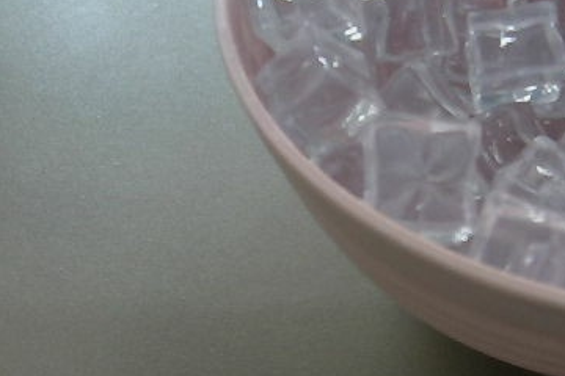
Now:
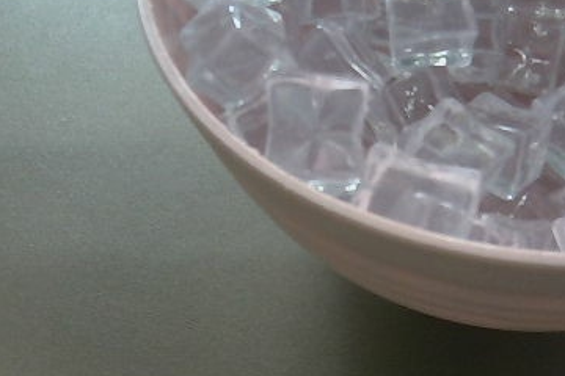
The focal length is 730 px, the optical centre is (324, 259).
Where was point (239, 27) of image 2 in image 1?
[327, 67]
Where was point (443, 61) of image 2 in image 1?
[527, 97]
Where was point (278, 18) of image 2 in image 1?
[360, 56]
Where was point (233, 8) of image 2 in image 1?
[317, 48]
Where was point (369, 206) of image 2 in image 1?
[482, 257]
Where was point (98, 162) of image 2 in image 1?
[154, 207]
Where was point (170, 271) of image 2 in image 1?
[236, 322]
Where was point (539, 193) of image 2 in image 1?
out of view
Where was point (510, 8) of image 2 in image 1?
out of view
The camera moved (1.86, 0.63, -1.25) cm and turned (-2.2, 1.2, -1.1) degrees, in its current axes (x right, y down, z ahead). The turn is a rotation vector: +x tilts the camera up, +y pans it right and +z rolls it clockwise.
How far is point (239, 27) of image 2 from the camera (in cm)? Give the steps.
Match in image 1: (327, 67)
Lens distortion: small
Without the rotation = (327, 67) rotated by (2.2, -1.2, 1.1) degrees = (316, 37)
Parallax in x = 316 − 239 = 77 px
Pixels from centre = 316 − 324 = -8 px
Depth = (focal length × move right − pixels from centre × move ahead) ÷ parallax = (730 × 1.86 − (-8) × (-1.25)) ÷ 77 = (1357.8 − 10) ÷ 77 = 1347.8 ÷ 77 = 17.5 cm
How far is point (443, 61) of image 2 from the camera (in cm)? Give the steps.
Match in image 1: (527, 97)
Lens distortion: small
Without the rotation = (527, 97) rotated by (2.2, -1.2, 1.1) degrees = (516, 72)
Parallax in x = 516 − 443 = 73 px
Pixels from centre = 516 − 324 = 192 px
Depth = (focal length × move right − pixels from centre × move ahead) ÷ parallax = (730 × 1.86 − 192 × (-1.25)) ÷ 73 = (1357.8 − (-240)) ÷ 73 = 1597.8 ÷ 73 = 21.9 cm
